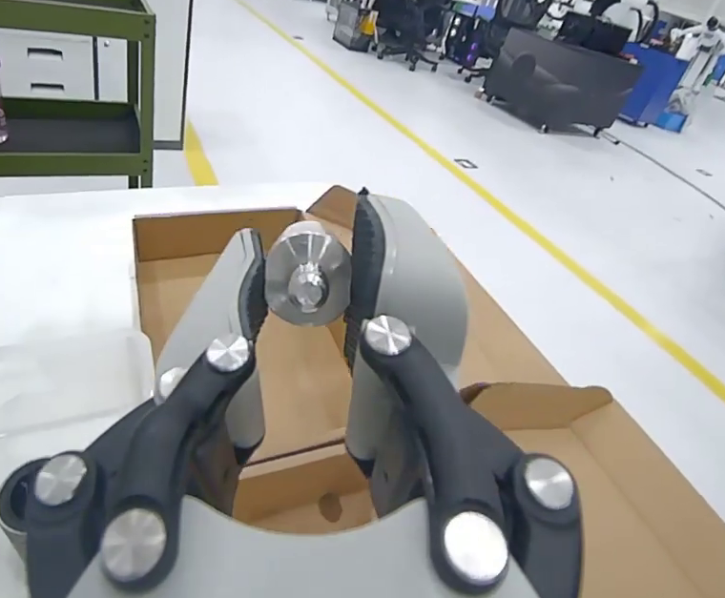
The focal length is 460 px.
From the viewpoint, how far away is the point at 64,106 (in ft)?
3.640

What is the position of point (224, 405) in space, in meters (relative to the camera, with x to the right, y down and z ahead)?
(-0.027, 0.020, 0.087)

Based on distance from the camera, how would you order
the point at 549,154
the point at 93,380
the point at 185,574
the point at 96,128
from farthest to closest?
the point at 549,154
the point at 96,128
the point at 93,380
the point at 185,574

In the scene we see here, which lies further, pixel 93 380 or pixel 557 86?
pixel 557 86

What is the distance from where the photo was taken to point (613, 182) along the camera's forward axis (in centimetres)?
306.9

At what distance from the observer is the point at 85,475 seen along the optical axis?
0.234 ft

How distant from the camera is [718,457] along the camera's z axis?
1422mm

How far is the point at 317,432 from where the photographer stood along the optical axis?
17.72 inches

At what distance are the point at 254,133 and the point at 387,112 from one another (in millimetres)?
1124

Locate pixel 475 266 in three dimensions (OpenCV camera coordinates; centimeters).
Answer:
(42.9, -12.4, 182.9)

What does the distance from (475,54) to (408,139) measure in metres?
2.635

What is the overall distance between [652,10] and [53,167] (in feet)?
13.102

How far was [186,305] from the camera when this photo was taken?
1.711ft

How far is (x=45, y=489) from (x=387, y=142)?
106.02 inches

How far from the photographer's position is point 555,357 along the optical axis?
5.101 ft

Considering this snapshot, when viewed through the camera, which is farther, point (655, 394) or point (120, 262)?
point (655, 394)

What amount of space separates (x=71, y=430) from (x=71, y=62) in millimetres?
1801

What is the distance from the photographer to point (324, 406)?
1.546 feet

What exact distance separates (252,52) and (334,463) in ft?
12.134

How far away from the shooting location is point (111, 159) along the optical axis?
38.41 inches

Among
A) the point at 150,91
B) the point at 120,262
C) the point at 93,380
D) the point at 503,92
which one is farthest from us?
the point at 503,92

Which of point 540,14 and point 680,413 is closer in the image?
point 680,413

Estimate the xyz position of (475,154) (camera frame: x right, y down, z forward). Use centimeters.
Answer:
(68.9, -89.4, 281.2)
